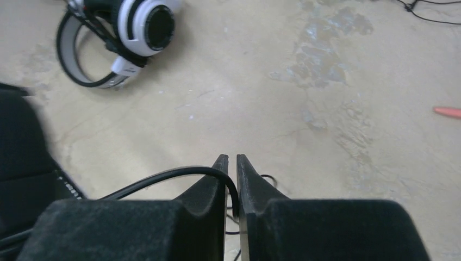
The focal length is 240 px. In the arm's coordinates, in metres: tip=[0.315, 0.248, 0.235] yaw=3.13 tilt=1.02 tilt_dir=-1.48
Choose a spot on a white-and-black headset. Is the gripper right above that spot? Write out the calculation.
White-and-black headset: at (139, 19)
Spot straight below the gripper: (259, 159)
Offset right in the image ≈ -0.151 m
Offset up in the image ≈ 0.190 m
Image right, in the arm's axes = (cos(yaw), sin(yaw)) = (cos(3.13), sin(3.13)) = (-1.000, 0.012)
Image up, in the arm's axes = (-sin(yaw), cos(yaw)) = (-0.012, -1.000)
Move = offset right × image right + offset up × image up = -0.151 × (-1.000, 0.012) + 0.190 × (-0.012, -1.000) = (0.149, -0.192) m
Goal = tip + move = (0.315, 0.248) + (0.149, -0.192) = (0.464, 0.056) m
Distance to move = √(0.149² + (-0.192)²) = 0.243 m
Lined up (within 0.02 m)? 0.243 ≥ 0.02, so no
